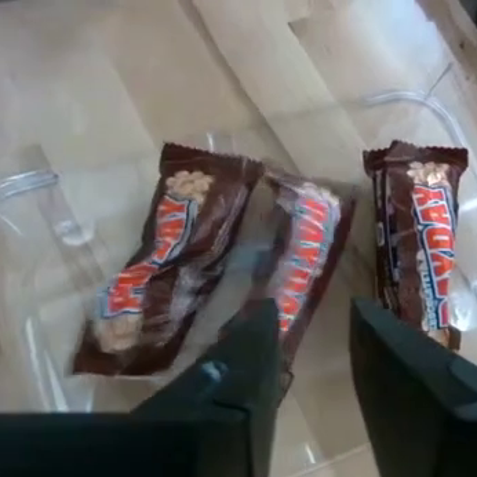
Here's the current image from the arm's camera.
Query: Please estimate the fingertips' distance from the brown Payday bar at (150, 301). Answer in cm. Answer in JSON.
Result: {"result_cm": 7.2}
